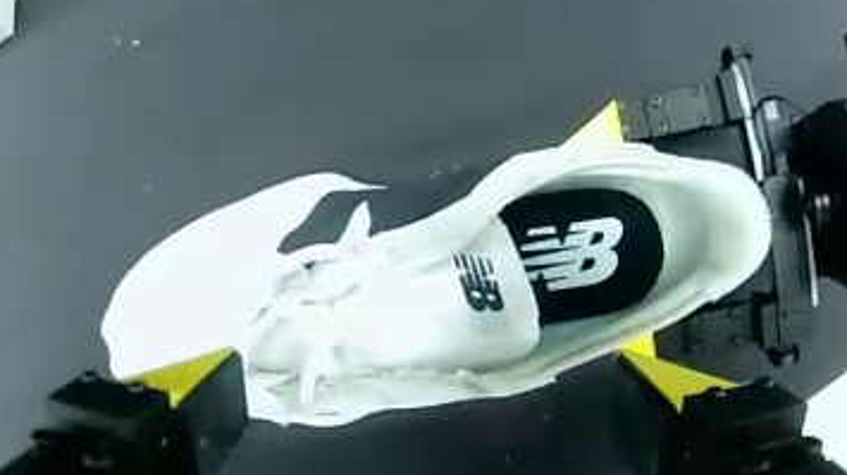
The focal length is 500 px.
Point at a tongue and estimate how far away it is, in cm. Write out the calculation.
Pixel: (466, 311)
Endpoints: (344, 366), (525, 281)
Span in pixels = sqrt((525 - 344)**2 + (366 - 281)**2) = 200 px
Real span ~ 6.9 cm
Distance = focal length * real span / span in pixels = 500 * 6.9 / 200 = 17.2 cm
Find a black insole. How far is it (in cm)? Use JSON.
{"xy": [588, 242], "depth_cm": 21.3}
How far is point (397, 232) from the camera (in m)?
0.170
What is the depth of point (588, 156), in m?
0.177
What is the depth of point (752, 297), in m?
0.185
